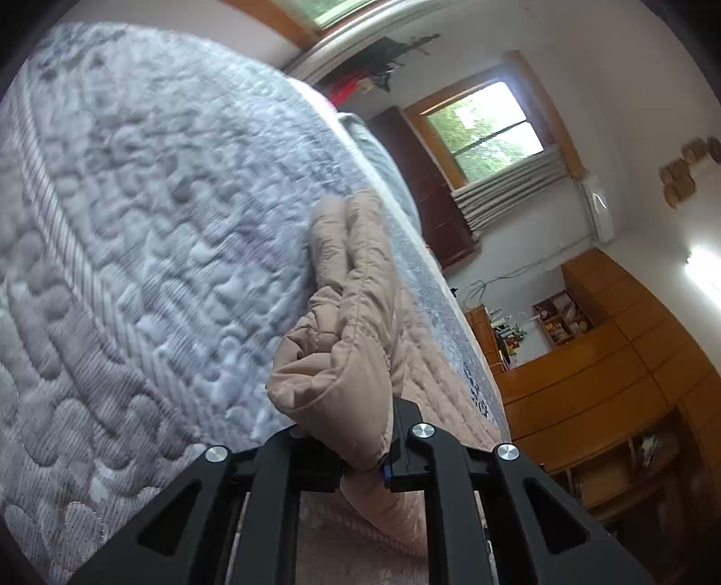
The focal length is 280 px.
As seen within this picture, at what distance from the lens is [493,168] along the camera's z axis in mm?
2482

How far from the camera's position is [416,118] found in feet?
7.648

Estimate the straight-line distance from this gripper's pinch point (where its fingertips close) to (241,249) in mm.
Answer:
118

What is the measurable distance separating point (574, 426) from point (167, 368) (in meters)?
2.213

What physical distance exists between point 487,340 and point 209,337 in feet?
9.787

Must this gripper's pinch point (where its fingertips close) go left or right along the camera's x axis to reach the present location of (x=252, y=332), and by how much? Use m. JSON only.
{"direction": "left", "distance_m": 0.065}

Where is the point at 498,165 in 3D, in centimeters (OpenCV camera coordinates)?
(149.9, -152.6, 244.5)

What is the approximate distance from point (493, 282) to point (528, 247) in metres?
0.623

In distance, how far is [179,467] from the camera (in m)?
0.087

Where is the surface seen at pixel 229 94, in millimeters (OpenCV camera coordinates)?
(-156, -253, 229)

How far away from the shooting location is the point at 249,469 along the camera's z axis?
0.064 m

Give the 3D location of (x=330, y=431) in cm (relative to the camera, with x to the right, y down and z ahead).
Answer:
(-0.8, 3.4, 6.9)

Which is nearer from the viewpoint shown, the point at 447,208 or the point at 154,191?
the point at 154,191

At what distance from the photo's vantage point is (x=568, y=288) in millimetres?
2739

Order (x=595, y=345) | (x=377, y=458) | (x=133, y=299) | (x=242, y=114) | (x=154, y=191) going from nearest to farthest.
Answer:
(x=377, y=458) → (x=133, y=299) → (x=154, y=191) → (x=242, y=114) → (x=595, y=345)

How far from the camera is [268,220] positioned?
21.2 cm

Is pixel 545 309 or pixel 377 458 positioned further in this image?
pixel 545 309

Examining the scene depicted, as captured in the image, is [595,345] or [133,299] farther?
[595,345]

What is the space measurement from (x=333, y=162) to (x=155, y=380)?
0.440 metres

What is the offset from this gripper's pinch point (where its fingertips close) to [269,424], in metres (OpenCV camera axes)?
(-0.051, 0.032, 0.010)

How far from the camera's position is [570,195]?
232.6 centimetres

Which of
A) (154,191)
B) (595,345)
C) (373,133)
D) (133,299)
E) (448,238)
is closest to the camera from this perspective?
(133,299)

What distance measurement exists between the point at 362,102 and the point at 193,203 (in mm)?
2898

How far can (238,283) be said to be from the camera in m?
0.163

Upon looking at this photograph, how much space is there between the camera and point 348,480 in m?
0.081

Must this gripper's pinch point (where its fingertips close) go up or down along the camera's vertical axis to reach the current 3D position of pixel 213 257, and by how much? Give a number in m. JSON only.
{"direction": "up", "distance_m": 0.065}

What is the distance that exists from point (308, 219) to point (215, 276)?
0.144 m
